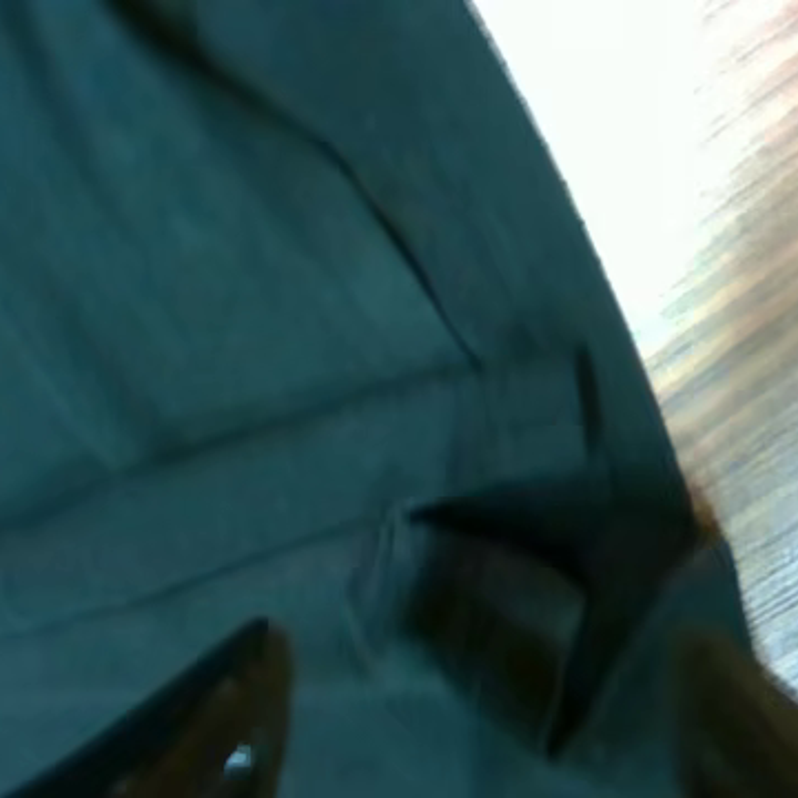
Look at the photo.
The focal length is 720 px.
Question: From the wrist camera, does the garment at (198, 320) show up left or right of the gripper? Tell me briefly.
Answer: My answer: left.

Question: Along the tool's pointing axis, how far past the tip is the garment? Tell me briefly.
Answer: Close to 8.7cm.

